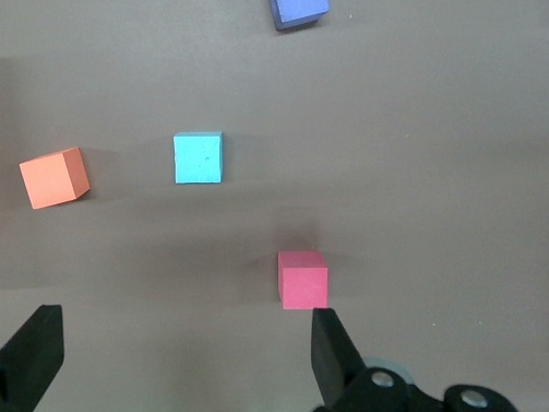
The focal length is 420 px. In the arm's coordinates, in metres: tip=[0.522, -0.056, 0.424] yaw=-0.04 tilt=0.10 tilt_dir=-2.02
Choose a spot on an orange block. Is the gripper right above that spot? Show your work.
Orange block: at (56, 179)
Spot straight below the gripper: (219, 153)
Gap right in the picture ≈ -0.208 m
Gap up in the picture ≈ -0.028 m
Picture right, in the arm's axes = (cos(yaw), sin(yaw)) = (cos(-0.04), sin(-0.04)) = (0.999, -0.040)
Picture up, in the arm's axes = (-sin(yaw), cos(yaw)) = (0.040, 0.999)
Move = gap right · picture right + gap up · picture up = -0.208 · (0.999, -0.040) + (-0.028) · (0.040, 0.999) = (-0.209, -0.020) m
New position = tip + move = (0.522, -0.056) + (-0.209, -0.020) = (0.313, -0.076) m
Length of the move = √((-0.209)² + (-0.020)²) = 0.210 m
Lined up (within 0.02 m)? 0.210 ≥ 0.02, so no
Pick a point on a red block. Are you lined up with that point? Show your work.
Red block: at (303, 271)
Spot straight below the gripper: (219, 153)
Gap right in the picture ≈ 0.107 m
Gap up in the picture ≈ -0.157 m
Picture right, in the arm's axes = (cos(yaw), sin(yaw)) = (cos(-0.04), sin(-0.04)) = (0.999, -0.040)
Picture up, in the arm's axes = (-sin(yaw), cos(yaw)) = (0.040, 0.999)
Move = gap right · picture right + gap up · picture up = 0.107 · (0.999, -0.040) + (-0.157) · (0.040, 0.999) = (0.101, -0.161) m
New position = tip + move = (0.522, -0.056) + (0.101, -0.161) = (0.623, -0.217) m
Length of the move = √(0.101² + (-0.161)²) = 0.190 m
Lined up (within 0.02 m)? 0.190 ≥ 0.02, so no
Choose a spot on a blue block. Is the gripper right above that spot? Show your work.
Blue block: at (298, 1)
Spot straight below the gripper: (219, 153)
Gap right in the picture ≈ 0.098 m
Gap up in the picture ≈ 0.181 m
Picture right, in the arm's axes = (cos(yaw), sin(yaw)) = (cos(-0.04), sin(-0.04)) = (0.999, -0.040)
Picture up, in the arm's axes = (-sin(yaw), cos(yaw)) = (0.040, 0.999)
Move = gap right · picture right + gap up · picture up = 0.098 · (0.999, -0.040) + 0.181 · (0.040, 0.999) = (0.105, 0.177) m
New position = tip + move = (0.522, -0.056) + (0.105, 0.177) = (0.627, 0.121) m
Length of the move = √(0.105² + 0.177²) = 0.206 m
Lined up (within 0.02 m)? 0.206 ≥ 0.02, so no
